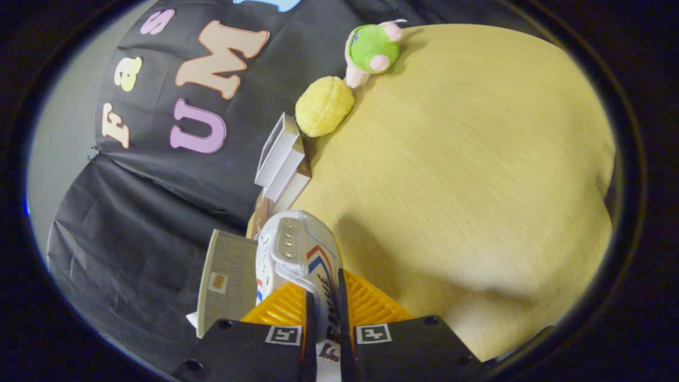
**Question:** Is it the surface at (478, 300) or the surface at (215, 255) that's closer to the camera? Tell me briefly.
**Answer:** The surface at (478, 300).

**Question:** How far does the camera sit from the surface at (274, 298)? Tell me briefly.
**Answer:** It's roughly 9.6 centimeters from the lens.

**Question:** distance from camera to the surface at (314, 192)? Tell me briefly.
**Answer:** The surface at (314, 192) sits about 44.2 centimeters away.

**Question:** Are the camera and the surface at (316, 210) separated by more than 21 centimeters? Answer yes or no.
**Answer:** yes

